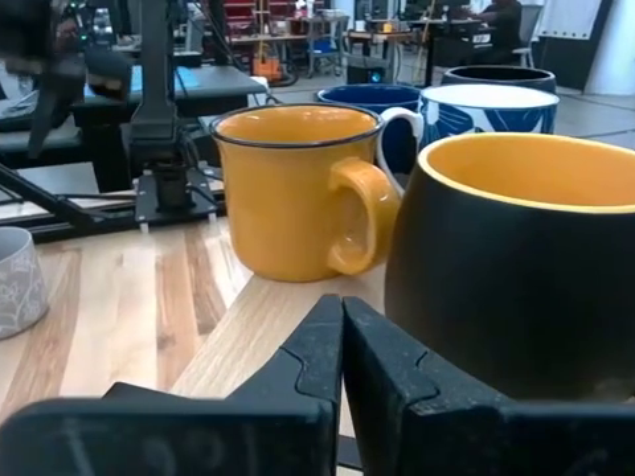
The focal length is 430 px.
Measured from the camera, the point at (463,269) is 14.7 centimetres away.
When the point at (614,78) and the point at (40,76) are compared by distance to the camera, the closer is the point at (40,76).
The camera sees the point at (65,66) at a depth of 35.7 centimetres.
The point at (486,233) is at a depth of 13.9 centimetres.
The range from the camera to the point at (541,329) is 13.7 centimetres.
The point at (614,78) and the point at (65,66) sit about 529.4 centimetres from each other.
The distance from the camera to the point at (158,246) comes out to 61.6 centimetres.
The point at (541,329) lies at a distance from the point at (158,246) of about 56.8 centimetres.
